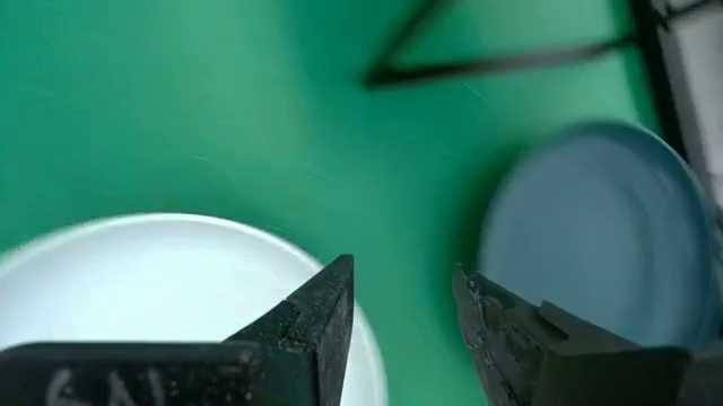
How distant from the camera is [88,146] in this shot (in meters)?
0.169

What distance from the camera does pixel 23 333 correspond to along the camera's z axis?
0.158m

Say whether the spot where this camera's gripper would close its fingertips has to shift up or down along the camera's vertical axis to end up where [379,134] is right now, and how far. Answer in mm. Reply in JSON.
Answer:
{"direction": "up", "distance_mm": 60}

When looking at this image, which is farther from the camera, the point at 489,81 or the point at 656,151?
the point at 656,151

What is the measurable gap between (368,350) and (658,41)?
13.76 inches

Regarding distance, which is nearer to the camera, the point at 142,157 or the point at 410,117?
the point at 142,157

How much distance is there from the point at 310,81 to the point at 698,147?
0.351 meters

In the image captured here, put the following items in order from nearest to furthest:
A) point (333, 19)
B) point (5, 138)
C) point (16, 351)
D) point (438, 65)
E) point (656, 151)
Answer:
point (16, 351), point (5, 138), point (333, 19), point (438, 65), point (656, 151)

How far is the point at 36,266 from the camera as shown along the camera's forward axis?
158 mm

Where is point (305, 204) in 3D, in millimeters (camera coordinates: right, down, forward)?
(-32, 0, 201)

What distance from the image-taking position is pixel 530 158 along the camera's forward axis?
253 mm

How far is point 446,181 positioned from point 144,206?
0.171 metres

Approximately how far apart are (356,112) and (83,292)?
16.4 centimetres

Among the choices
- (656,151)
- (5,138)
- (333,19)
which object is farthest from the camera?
(656,151)

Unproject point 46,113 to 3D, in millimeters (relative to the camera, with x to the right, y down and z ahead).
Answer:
(-143, -41, 164)

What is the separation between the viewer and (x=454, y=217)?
0.235m

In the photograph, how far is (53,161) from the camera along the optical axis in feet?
0.535

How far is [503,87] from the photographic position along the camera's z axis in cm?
25.3

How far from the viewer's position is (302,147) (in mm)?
203

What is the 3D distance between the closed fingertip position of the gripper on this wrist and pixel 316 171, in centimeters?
10.9

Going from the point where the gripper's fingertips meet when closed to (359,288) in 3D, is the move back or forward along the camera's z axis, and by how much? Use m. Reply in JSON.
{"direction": "forward", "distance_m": 0.102}

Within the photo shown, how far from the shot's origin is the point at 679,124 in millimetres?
316

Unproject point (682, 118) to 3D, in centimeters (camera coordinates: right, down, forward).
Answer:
(28.0, -7.5, 31.8)

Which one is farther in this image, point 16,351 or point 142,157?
point 142,157

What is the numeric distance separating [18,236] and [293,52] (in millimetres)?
156

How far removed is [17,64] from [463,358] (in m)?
0.280

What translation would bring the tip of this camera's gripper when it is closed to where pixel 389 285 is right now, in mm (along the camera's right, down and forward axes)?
(4, 30, 108)
